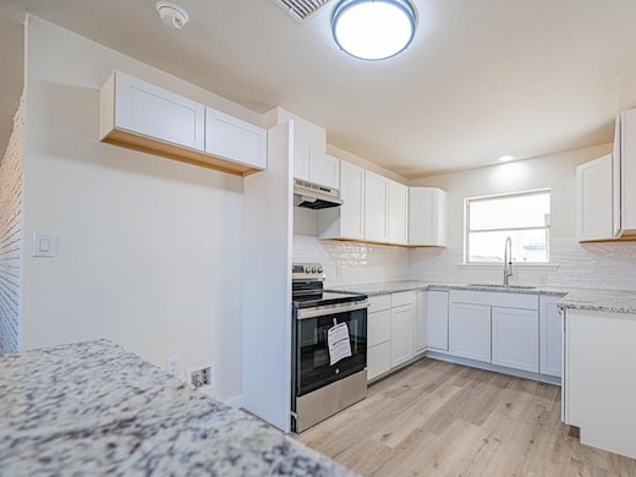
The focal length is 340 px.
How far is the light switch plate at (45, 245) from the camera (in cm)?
175.0
